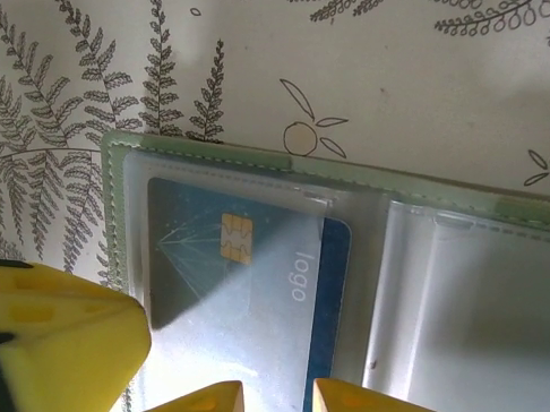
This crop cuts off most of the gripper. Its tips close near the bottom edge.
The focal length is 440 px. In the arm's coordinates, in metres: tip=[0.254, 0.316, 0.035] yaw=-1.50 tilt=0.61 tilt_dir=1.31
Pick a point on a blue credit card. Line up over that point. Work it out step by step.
Blue credit card: at (237, 291)
Where the gripper would land: (311, 370)
Offset right in the image ~ -0.021 m
Offset up in the image ~ 0.017 m
Image right, in the arm's axes = (cos(yaw), sin(yaw)) = (cos(-1.50), sin(-1.50)) = (0.071, -0.997)
Image up, in the arm's axes = (-sin(yaw), cos(yaw)) = (0.997, 0.071)
Move = offset right * image right + offset up * image up = -0.021 * (0.071, -0.997) + 0.017 * (0.997, 0.071) = (0.015, 0.022) m
Target = tip + move = (0.254, 0.316) + (0.015, 0.022) = (0.269, 0.338) m
Length of the move = sqrt(0.015**2 + 0.022**2) = 0.027 m
Lined up already (within 0.02 m)? 0.027 >= 0.02, so no
